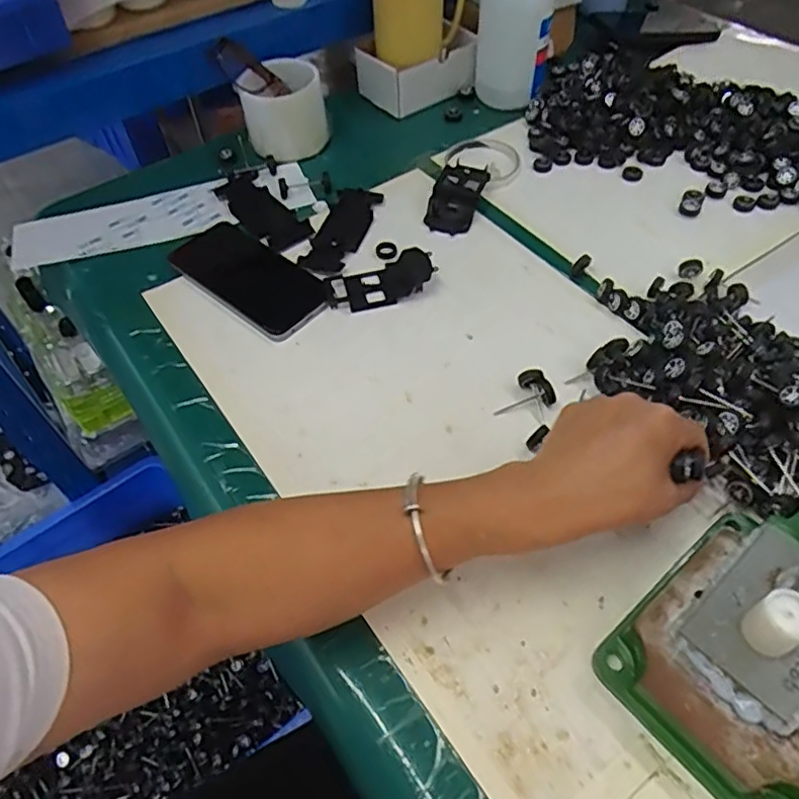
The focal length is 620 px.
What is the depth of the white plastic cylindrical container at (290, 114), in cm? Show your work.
Edges: (269, 59), (298, 162)
True size: about 11.7 cm
Size in pixels = sqrt((298 - 269)^2 + (162 - 59)^2) = 107 px
Distance = focal length * true size / size in pixels = 620 * 11.7 / 107 = 67.8 cm
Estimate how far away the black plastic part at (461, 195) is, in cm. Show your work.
Edges: (469, 166), (442, 233)
True size: about 7.3 cm
Size in pixels = sqrt((469 - 442)^2 + (233 - 166)^2) = 72 px
Distance = focal length * true size / size in pixels = 620 * 7.3 / 72 = 62.9 cm
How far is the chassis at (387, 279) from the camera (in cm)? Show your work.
Edges: (329, 303), (433, 264)
True size: about 9.9 cm
Size in pixels = sqrt((433 - 329)^2 + (303 - 264)^2) = 111 px
Distance = focal length * true size / size in pixels = 620 * 9.9 / 111 = 55.3 cm
